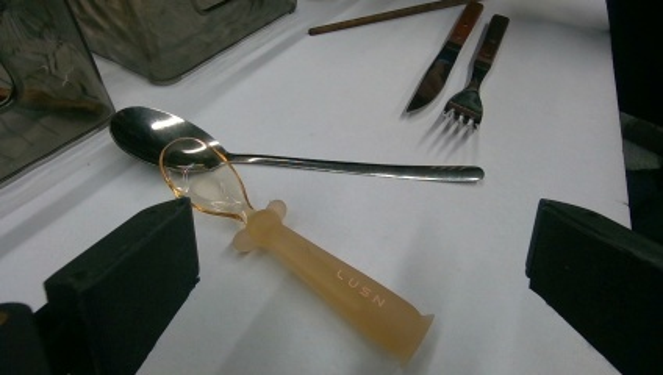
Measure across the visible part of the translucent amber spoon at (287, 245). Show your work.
Physical size ≈ 13.0 cm
Edges: (163, 150), (418, 346)
Size in the image = √((418 - 163)² + (346 - 150)²) = 322 px
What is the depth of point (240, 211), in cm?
15.0
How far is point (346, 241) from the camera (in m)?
0.151
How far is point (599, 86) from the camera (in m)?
0.269
